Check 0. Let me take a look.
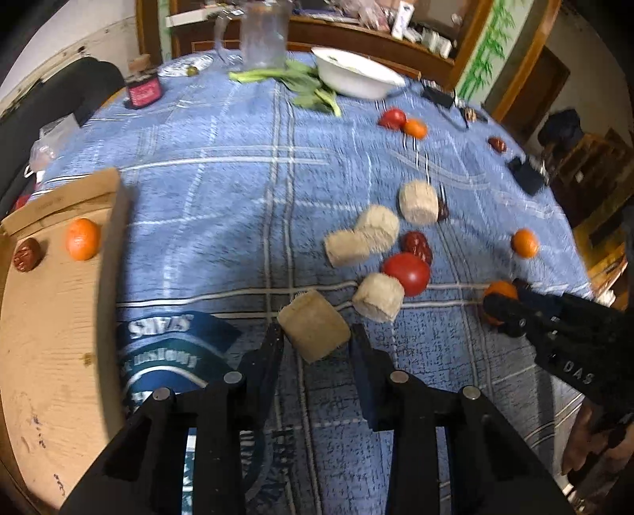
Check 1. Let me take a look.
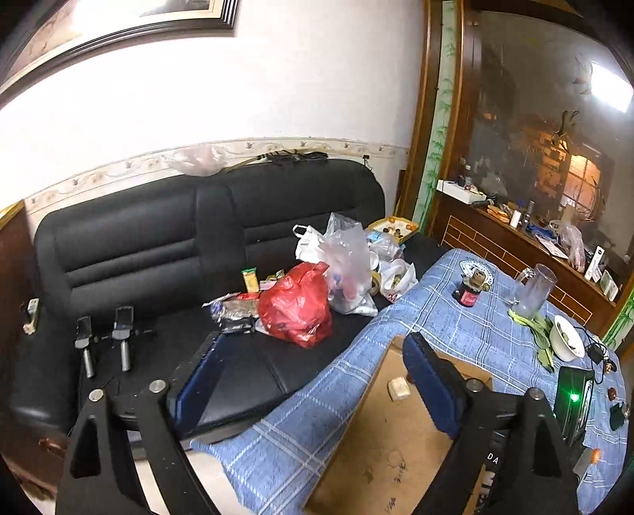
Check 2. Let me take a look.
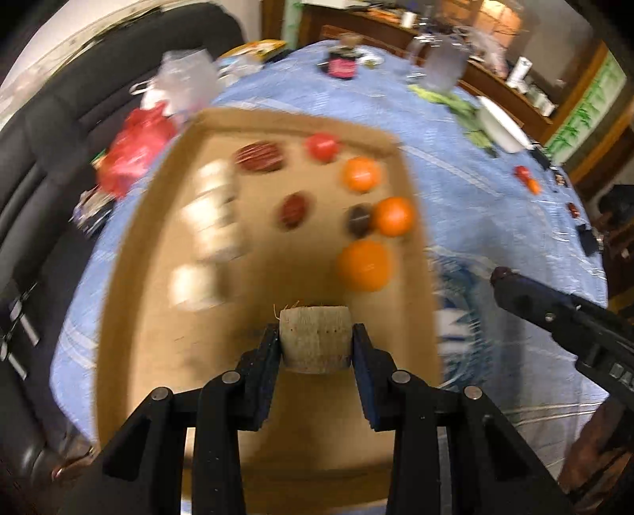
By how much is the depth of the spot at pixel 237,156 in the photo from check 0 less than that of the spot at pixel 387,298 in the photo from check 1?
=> 30.5 inches.
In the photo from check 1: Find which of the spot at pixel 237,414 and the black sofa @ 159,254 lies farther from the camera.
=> The black sofa @ 159,254.
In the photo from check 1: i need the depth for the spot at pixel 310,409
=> 11.3 inches.
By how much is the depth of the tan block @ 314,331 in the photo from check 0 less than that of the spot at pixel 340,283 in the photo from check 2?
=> 2.7 inches.
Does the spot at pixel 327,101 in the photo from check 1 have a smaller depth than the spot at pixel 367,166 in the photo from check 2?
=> No.
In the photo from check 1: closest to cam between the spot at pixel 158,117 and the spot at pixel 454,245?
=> The spot at pixel 158,117.
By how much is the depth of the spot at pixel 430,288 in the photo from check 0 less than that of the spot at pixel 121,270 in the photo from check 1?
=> 21.3 inches.
